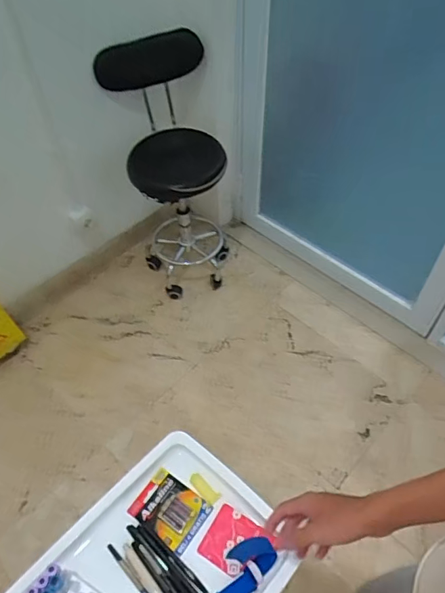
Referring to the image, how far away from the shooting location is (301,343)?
1.577 metres

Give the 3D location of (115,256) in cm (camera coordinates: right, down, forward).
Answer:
(-40.2, -14.8, 174.0)

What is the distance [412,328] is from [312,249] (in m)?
0.459

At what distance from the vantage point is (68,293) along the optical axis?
169.2 cm

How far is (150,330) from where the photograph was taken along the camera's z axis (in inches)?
63.67

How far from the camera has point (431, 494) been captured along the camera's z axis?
44.2cm

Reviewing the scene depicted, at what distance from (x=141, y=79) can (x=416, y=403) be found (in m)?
1.304

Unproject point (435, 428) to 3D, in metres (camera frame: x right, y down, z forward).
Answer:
(0.637, 0.394, 1.384)

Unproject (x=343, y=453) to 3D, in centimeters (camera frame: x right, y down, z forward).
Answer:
(35.3, 45.7, 134.5)

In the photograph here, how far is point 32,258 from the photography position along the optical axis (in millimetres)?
1678

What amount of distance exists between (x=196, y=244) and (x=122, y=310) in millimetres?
361

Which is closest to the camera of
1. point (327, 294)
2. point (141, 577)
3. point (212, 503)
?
point (141, 577)

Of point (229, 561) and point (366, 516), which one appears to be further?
point (229, 561)

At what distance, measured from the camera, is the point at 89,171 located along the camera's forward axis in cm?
148.8

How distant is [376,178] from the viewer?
4.809 ft

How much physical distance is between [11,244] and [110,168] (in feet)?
1.488

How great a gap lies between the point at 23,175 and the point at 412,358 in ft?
4.563

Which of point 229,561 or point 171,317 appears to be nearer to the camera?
point 229,561

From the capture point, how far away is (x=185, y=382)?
1.492 m

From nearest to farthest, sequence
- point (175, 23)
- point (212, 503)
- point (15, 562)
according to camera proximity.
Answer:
point (212, 503) → point (15, 562) → point (175, 23)

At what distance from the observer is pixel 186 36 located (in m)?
1.333

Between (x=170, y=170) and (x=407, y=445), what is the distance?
1152 mm

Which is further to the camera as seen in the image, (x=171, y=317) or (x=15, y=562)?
(x=171, y=317)
